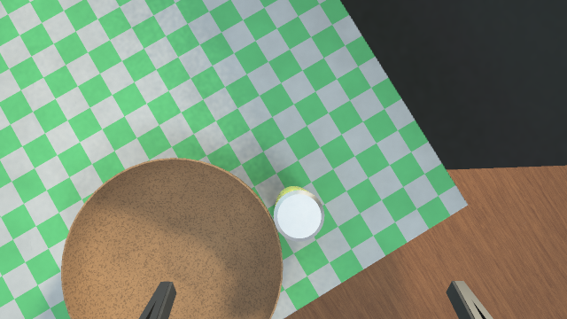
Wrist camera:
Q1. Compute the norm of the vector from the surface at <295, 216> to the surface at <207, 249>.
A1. 190 mm

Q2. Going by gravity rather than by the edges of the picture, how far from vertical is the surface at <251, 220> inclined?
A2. 54°

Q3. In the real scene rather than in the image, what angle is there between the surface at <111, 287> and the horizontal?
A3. 44°

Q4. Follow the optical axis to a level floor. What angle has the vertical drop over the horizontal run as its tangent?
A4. 87°

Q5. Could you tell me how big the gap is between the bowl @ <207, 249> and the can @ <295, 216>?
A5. 4 mm

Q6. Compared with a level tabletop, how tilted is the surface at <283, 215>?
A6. 0°

